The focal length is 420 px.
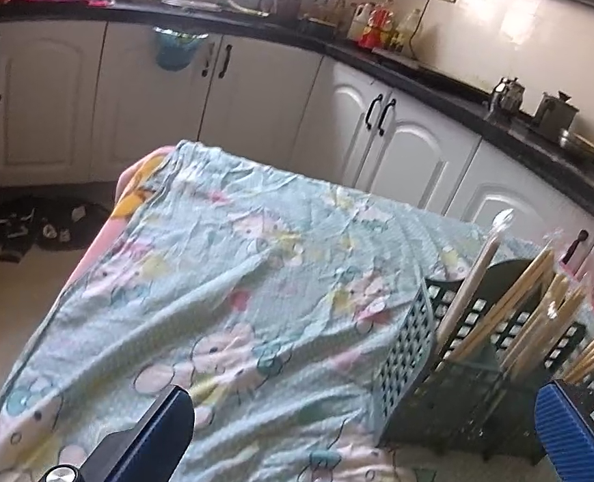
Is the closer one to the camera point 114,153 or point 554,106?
point 554,106

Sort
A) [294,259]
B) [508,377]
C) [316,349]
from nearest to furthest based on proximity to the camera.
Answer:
[508,377] → [316,349] → [294,259]

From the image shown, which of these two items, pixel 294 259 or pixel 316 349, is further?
pixel 294 259

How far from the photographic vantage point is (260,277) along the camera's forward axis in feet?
1.473

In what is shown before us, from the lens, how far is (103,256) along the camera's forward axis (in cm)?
40.9

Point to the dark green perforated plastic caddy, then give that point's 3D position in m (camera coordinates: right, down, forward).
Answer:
(428,382), at (0.089, 0.097, 0.268)

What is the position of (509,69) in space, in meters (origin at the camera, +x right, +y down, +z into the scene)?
(0.813, -0.704, 1.425)

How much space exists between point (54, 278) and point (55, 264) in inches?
2.71

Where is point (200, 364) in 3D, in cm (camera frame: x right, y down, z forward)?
(-8.2, 10.0, 33.3)

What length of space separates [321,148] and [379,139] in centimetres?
33.0

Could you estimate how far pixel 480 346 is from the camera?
0.970 ft

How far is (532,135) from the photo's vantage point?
3.441 feet

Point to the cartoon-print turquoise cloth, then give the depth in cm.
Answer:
[223, 321], 38.2 cm

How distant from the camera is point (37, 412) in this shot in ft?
0.776

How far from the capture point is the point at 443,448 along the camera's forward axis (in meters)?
0.311

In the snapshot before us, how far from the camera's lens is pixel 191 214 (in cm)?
52.5

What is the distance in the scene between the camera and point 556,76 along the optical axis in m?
1.247

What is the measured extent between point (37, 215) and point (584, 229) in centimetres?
160.7

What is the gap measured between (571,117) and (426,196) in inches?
24.10
